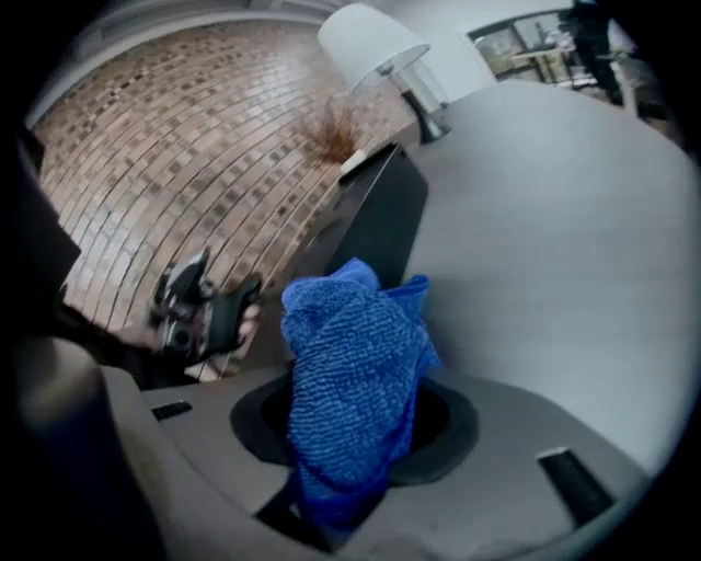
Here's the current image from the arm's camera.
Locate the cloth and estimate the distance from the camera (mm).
(357, 373), 65 millimetres
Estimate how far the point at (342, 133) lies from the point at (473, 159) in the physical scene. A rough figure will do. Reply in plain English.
Estimated: 376 millimetres.
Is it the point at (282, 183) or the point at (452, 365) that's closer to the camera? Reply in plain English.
The point at (452, 365).
